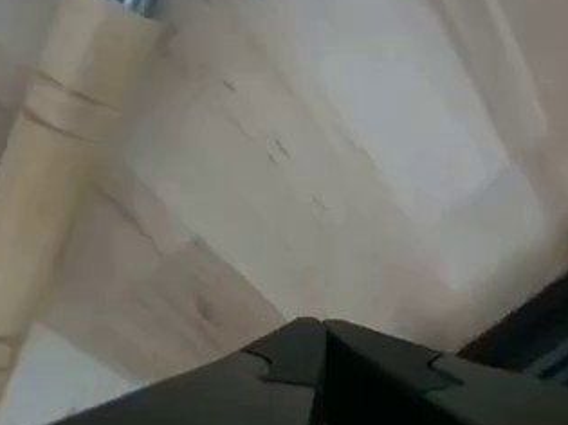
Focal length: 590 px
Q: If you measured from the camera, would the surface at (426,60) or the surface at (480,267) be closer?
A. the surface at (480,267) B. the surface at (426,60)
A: B.
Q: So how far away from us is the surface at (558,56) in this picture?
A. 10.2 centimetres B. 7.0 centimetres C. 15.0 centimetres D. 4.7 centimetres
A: C.
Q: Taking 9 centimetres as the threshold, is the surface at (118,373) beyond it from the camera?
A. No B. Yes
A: B.
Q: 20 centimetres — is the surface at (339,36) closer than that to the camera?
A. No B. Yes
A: B.
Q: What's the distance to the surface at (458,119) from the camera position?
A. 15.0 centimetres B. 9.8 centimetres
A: A.
